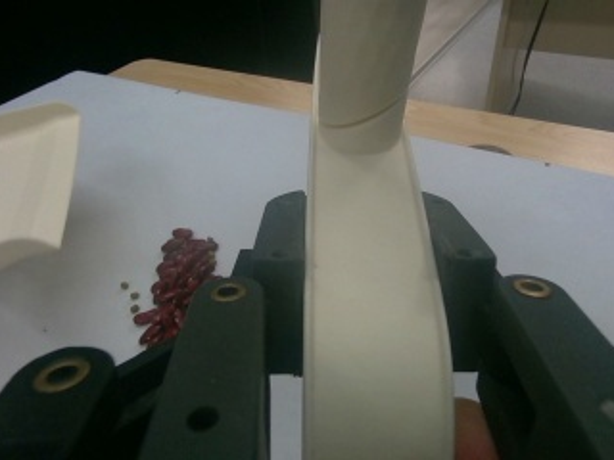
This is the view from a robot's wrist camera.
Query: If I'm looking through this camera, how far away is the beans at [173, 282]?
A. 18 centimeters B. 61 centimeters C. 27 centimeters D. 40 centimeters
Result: C
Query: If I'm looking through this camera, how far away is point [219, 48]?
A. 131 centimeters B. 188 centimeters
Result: A
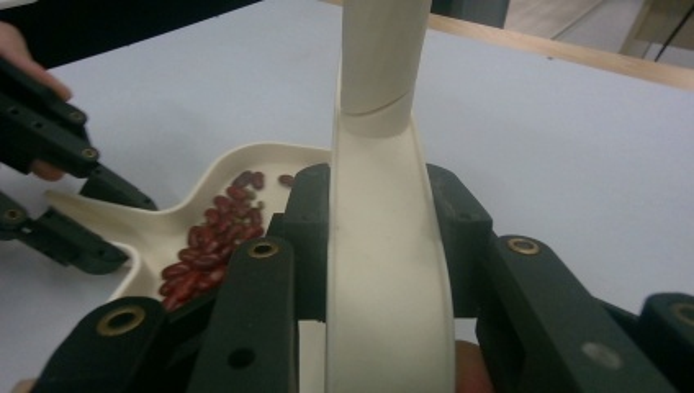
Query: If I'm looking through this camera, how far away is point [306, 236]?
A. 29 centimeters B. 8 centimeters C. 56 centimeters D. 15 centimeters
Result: B
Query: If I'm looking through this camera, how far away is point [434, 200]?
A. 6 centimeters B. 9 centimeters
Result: B
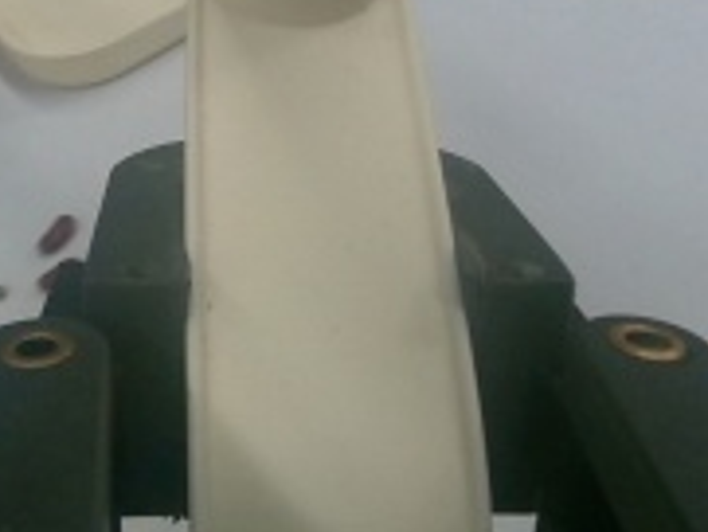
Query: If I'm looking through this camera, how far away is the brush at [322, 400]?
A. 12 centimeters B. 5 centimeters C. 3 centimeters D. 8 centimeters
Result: D
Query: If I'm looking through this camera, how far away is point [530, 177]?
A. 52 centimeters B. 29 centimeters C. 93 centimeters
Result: B
